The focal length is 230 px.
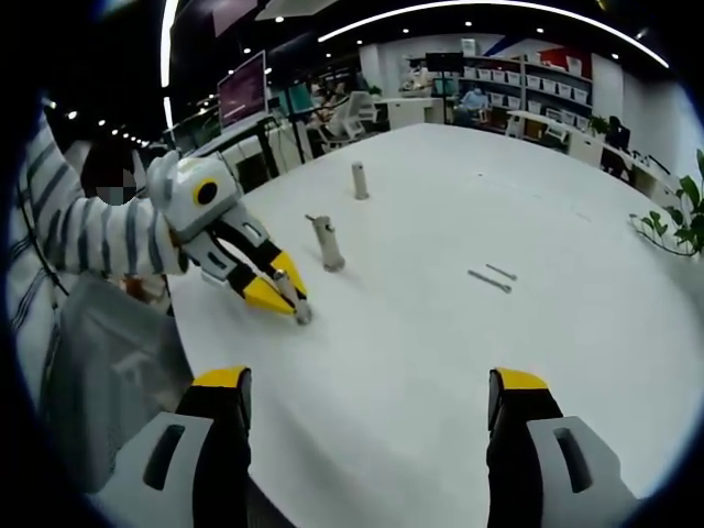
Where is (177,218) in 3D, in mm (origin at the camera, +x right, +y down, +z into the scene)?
(-164, -45, 155)

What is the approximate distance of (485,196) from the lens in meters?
0.359

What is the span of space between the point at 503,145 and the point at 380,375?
2.684 ft

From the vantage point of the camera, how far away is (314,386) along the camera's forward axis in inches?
6.91

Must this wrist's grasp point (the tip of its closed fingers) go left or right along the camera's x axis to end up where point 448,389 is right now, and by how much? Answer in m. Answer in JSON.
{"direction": "right", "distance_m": 0.063}

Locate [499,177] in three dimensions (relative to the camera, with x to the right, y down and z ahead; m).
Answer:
(0.297, -0.199, 0.416)

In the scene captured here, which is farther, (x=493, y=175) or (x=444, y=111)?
(x=444, y=111)

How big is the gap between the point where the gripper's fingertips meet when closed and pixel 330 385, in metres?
0.068

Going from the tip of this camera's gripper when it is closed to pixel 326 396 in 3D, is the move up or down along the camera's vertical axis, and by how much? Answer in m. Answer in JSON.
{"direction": "down", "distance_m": 0.041}

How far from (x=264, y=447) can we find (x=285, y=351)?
0.095 metres

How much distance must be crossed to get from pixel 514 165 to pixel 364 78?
5.950 meters

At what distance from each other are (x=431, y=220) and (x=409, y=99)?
11.838 feet

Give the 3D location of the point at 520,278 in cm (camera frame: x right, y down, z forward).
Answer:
(17.8, 1.1, 22.0)

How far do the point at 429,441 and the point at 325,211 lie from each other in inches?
14.15

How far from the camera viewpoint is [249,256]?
0.721ft

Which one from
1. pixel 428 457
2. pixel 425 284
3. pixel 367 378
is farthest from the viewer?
pixel 425 284

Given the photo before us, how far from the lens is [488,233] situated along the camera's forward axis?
285mm

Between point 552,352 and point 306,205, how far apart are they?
0.437 m

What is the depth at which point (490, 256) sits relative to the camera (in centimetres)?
25.4

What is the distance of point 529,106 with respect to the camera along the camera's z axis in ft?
8.944

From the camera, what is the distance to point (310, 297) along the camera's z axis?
0.822 feet

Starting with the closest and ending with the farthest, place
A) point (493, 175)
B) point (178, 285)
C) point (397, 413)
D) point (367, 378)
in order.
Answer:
point (397, 413)
point (367, 378)
point (178, 285)
point (493, 175)

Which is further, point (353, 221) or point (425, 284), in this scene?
point (353, 221)

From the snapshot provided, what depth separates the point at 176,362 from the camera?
206 millimetres

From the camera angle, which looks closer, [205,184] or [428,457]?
[428,457]

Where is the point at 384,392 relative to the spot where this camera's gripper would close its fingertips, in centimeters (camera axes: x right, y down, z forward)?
(1.3, 3.5, 3.9)

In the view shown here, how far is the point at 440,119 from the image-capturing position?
10.120ft
